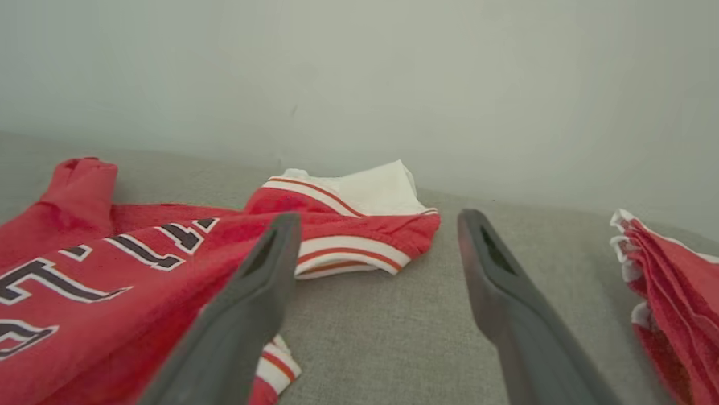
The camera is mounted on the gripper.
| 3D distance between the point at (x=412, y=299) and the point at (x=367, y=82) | 31.1 centimetres |
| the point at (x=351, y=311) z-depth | 24.3 centimetres |
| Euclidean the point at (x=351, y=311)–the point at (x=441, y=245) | 9.4 centimetres |
